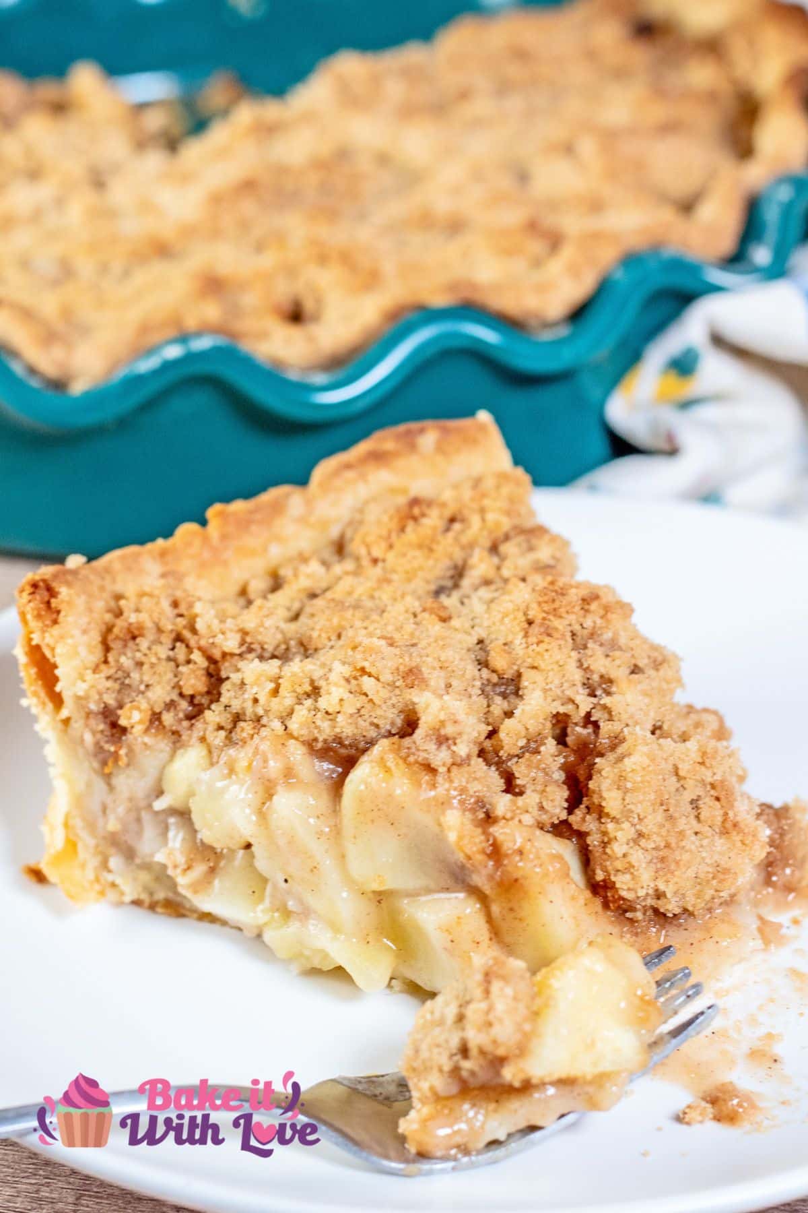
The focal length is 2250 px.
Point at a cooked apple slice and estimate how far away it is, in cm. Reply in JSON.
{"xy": [396, 826], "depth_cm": 33.7}
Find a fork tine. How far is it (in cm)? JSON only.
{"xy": [680, 1035], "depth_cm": 32.0}
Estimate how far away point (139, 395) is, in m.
0.460
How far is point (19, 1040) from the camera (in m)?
0.329
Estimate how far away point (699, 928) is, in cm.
34.7
